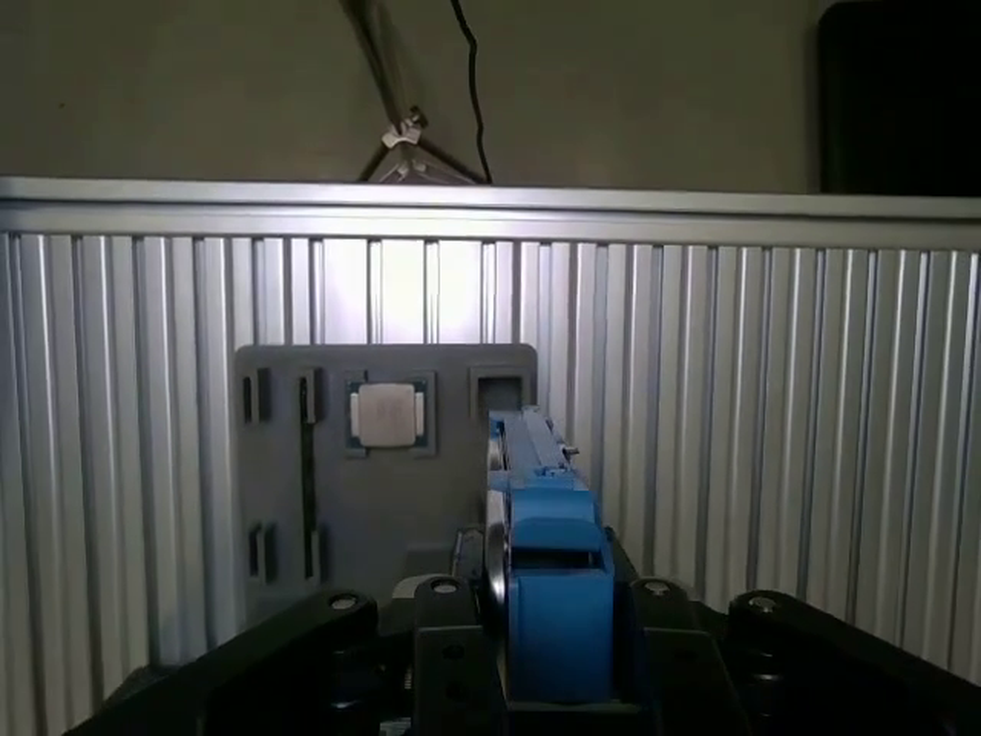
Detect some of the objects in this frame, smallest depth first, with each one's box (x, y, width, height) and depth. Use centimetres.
1. silver square chip: [349, 383, 76, 65]; 40.5 cm
2. gray plastic tray: [235, 345, 301, 278]; 42.1 cm
3. black monitor: [819, 0, 162, 196]; 111.6 cm

